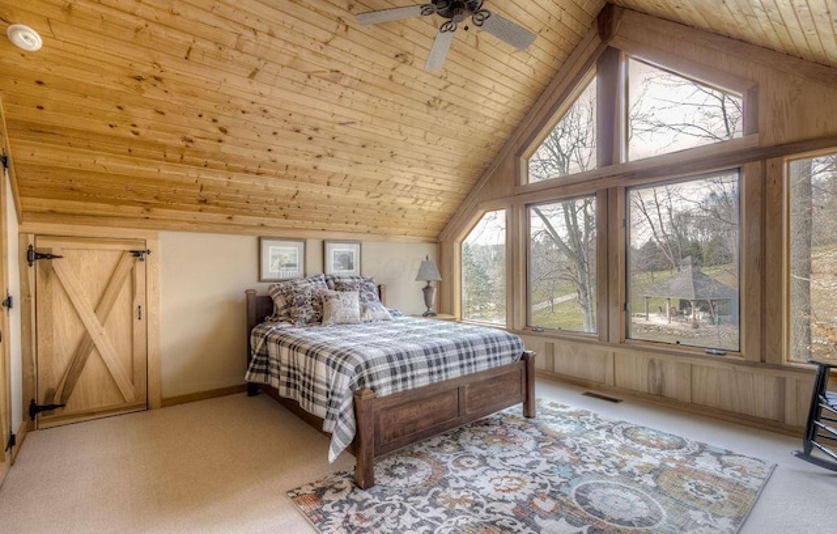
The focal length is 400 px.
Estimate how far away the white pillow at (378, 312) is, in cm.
433.2
